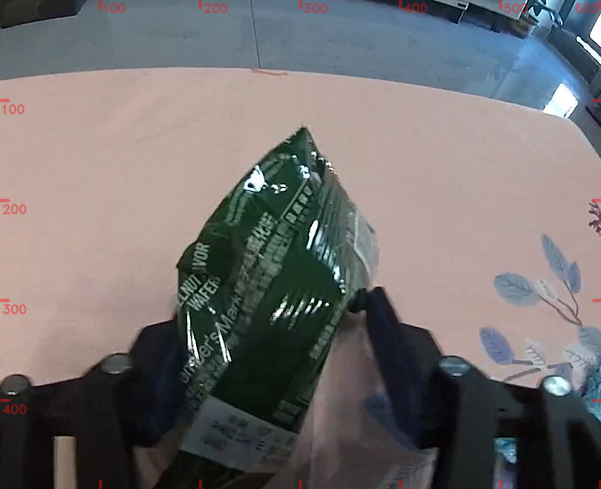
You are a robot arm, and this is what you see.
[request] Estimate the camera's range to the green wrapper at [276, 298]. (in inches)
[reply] 3.7 inches, roughly.
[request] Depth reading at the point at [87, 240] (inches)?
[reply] Roughly 5.1 inches.
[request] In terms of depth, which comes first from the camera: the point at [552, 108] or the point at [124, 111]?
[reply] The point at [124, 111] sits closer.
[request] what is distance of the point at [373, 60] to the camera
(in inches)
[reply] 41.4 inches, roughly.
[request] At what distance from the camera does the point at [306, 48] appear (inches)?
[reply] 39.8 inches.
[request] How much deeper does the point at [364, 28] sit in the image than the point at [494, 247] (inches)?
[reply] Just about 39.4 inches.
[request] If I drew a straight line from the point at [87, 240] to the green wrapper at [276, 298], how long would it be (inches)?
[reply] Around 3.4 inches.
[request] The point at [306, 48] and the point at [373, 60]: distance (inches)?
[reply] It's about 8.7 inches.
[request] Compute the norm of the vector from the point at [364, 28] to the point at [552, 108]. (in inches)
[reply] Approximately 34.3 inches.
